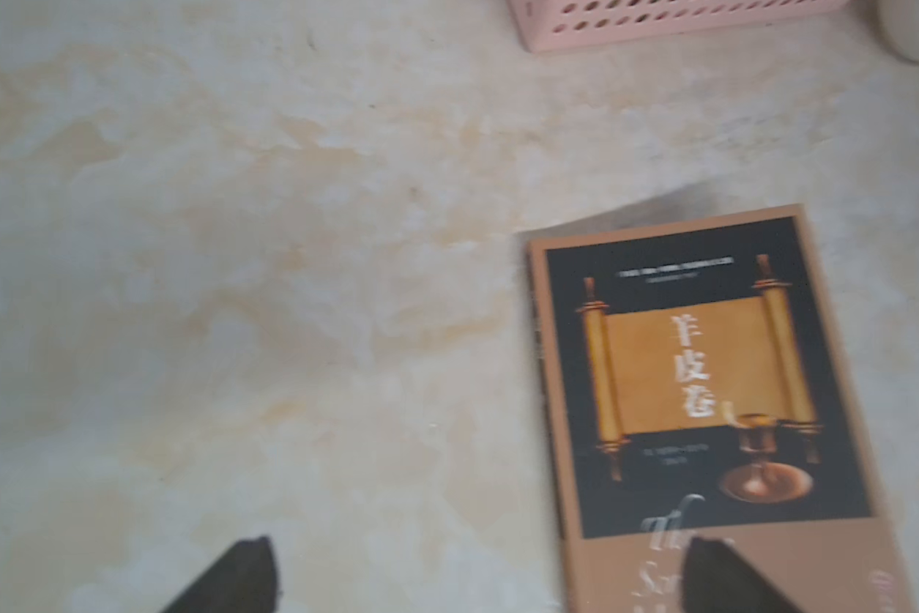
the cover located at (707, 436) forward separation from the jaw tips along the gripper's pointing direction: 11.1 cm
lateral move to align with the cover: 11.9 cm right
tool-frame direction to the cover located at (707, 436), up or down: down
